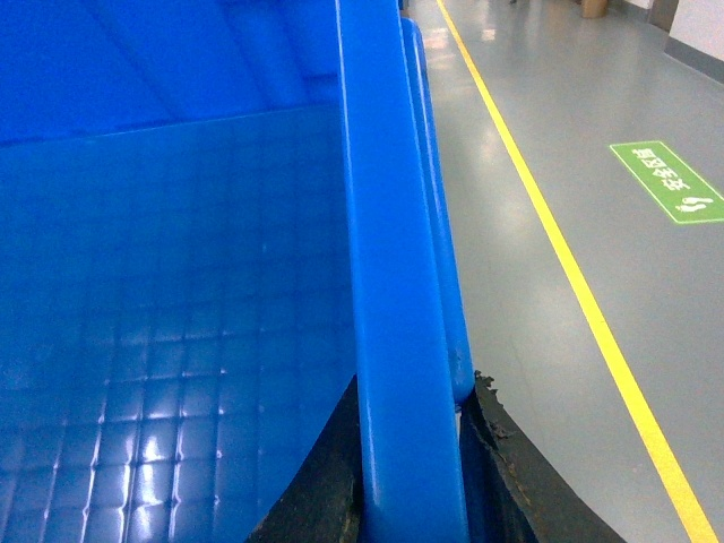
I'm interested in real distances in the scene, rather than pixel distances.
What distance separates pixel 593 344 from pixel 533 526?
149.3 cm

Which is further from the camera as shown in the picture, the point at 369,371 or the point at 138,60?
the point at 138,60

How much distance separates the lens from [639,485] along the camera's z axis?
106.0 centimetres

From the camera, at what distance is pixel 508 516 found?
0.213ft

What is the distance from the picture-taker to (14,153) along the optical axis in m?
0.28

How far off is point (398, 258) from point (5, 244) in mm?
298

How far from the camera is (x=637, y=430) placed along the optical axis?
3.805 feet

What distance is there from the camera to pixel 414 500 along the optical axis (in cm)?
6.5

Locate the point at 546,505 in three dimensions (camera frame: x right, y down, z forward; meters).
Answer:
(0.024, 0.031, 0.062)

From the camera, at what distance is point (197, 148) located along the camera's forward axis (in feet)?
0.91

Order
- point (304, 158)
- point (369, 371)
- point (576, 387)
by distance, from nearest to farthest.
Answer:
1. point (369, 371)
2. point (304, 158)
3. point (576, 387)

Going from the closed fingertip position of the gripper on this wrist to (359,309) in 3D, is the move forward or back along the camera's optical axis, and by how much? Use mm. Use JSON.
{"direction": "back", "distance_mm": 24}

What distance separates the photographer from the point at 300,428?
225mm

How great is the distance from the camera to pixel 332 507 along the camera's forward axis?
63 mm

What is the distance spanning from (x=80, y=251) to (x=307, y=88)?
169 millimetres

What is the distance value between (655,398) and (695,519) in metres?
0.32

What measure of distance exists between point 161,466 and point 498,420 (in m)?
0.21

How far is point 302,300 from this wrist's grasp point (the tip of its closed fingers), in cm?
15.7

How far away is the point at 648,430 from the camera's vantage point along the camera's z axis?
45.79 inches

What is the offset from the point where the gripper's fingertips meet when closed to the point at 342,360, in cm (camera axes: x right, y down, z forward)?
(-2.4, 1.9, 13.4)

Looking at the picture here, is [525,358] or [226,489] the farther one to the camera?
[525,358]

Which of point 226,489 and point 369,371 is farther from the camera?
point 226,489

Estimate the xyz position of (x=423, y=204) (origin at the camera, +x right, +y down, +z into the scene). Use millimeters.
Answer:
(10, -14, 84)

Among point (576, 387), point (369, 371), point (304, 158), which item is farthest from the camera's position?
point (576, 387)

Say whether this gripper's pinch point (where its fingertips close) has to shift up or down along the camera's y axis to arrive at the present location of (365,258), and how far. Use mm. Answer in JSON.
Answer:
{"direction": "up", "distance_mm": 27}

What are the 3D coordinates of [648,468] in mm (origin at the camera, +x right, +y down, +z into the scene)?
(671, 455, 1085)
